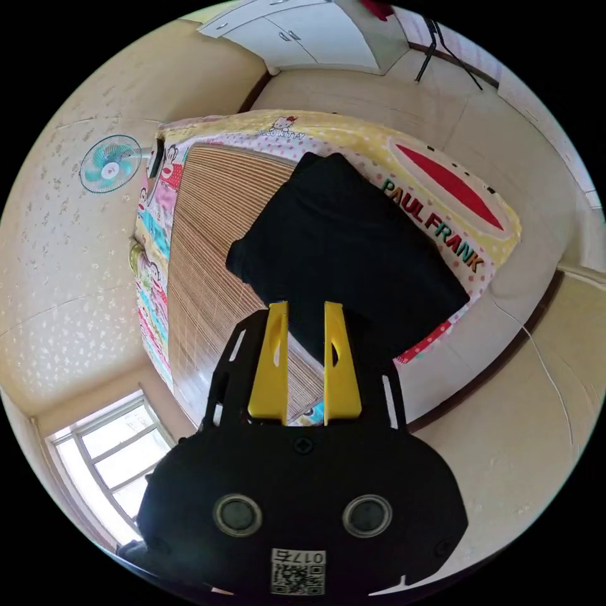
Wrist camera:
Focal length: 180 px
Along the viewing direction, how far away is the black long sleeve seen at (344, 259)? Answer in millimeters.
~241mm
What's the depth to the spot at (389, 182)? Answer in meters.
~0.20m
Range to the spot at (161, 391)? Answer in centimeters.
~158cm
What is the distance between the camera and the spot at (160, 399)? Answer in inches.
~59in
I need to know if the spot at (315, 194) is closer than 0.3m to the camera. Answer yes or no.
yes
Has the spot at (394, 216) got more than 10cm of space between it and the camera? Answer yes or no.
yes
